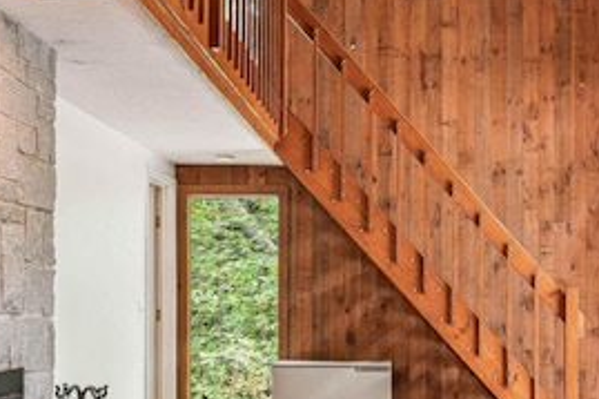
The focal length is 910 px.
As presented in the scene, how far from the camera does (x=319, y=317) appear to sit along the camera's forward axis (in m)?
7.51

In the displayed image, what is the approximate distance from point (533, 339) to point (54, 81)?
174 inches

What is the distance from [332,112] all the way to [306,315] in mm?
1678

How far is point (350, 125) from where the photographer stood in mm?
7594

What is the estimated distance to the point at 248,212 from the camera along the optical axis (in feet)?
25.3

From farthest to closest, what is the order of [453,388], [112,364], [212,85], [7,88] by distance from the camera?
[453,388] → [112,364] → [212,85] → [7,88]

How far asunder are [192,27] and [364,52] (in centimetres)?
395

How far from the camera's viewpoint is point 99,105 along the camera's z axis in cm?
546

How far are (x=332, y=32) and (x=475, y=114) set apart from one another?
4.42 feet

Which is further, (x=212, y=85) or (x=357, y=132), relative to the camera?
(x=357, y=132)

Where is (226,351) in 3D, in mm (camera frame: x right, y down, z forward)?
(-598, 1255, 7605)

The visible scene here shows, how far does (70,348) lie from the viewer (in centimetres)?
531

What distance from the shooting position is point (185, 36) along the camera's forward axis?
12.9ft

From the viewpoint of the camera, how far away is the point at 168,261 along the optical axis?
7.54 meters

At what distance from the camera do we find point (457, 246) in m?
7.36

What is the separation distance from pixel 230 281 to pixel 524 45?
10.2ft

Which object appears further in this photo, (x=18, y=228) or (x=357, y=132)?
(x=357, y=132)

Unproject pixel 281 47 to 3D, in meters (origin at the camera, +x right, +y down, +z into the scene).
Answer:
(-0.10, -1.00, 6.30)

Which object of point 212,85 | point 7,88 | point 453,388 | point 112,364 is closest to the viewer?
point 7,88

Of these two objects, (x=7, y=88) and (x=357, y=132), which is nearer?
(x=7, y=88)

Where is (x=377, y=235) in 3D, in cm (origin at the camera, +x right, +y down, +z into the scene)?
(55, 25, 644)

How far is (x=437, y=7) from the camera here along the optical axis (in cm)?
765

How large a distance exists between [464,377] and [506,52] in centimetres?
271
